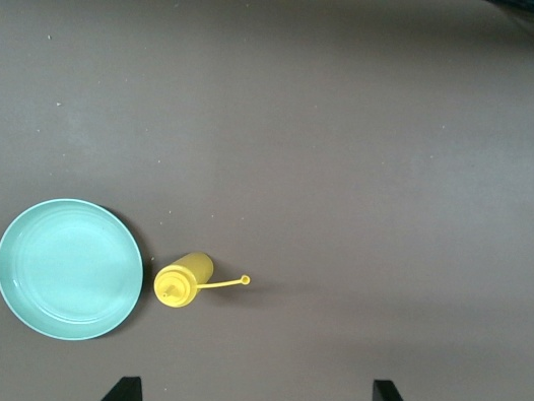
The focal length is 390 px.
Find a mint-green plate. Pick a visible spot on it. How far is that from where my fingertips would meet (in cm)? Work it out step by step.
Where the fingertips would meet: at (260, 388), depth ≈ 16.4 cm
Mint-green plate: at (68, 261), depth ≈ 55.4 cm
Ahead = object depth - fingertip depth = 55.4 - 16.4 = 39.0 cm
Right of the fingertips ≈ -29.9 cm
Down from the fingertips ≈ -3.7 cm
Distance = √(ahead² + right² + down²) = √(39.0² + (-29.9)² + (-3.7)²) = 49.3 cm
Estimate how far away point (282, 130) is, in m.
0.553
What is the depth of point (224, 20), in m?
0.534
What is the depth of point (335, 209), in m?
0.569
